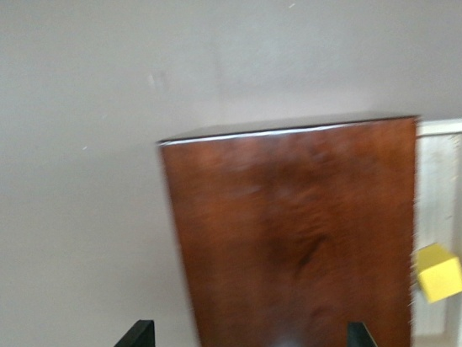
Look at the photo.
Depth-wise, along the approach, the tray at (442, 203) lies in front of the fingers by twenty-nine centimetres.
Relative to the gripper, the tray at (442, 203) is on the right.
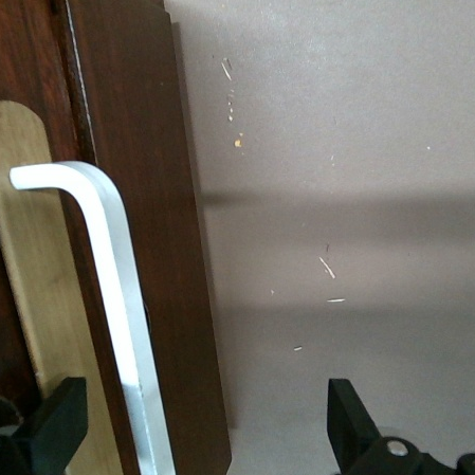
Relative to the gripper, the white handle at (120, 291) is on the left.
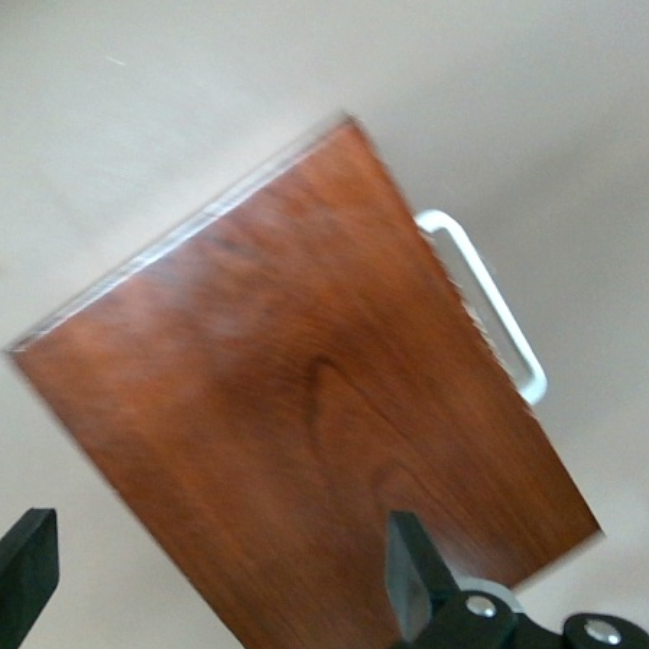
Relative to the gripper, the box at (327, 437) is on the right.
